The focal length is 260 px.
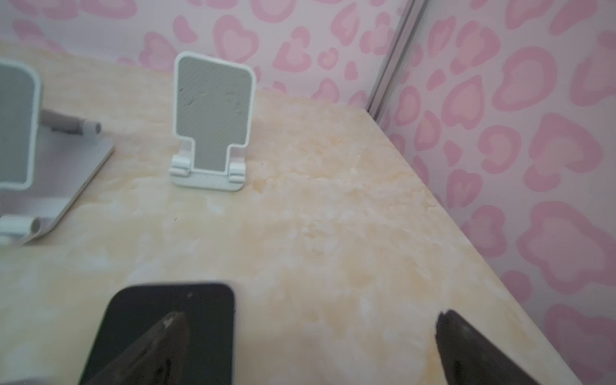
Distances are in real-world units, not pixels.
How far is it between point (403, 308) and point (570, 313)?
199 mm

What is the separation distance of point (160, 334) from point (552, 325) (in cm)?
37.8

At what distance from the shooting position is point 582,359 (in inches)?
10.14

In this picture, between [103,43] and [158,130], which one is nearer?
[158,130]

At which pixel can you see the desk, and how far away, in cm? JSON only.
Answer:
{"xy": [342, 227], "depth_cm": 26.3}

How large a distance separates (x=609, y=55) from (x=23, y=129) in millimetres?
474

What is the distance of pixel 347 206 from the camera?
28.8cm

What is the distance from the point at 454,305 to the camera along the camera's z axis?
0.23 m

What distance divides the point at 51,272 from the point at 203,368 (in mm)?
113

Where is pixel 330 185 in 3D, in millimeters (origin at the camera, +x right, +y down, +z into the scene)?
(27, -9, 307)

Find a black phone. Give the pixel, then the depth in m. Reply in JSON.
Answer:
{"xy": [212, 331], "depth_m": 0.157}

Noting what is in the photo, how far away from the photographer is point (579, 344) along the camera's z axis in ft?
0.85

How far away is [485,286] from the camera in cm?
26.0

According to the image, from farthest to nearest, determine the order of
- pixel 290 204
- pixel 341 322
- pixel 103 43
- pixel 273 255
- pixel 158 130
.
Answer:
pixel 103 43, pixel 158 130, pixel 290 204, pixel 273 255, pixel 341 322

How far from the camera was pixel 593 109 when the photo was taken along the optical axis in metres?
0.25

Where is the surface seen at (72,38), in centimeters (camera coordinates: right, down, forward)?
(-34.7, -21.4, 37.3)

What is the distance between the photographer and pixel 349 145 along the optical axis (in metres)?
0.39

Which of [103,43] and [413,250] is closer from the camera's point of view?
[413,250]

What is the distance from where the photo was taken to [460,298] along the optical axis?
239mm
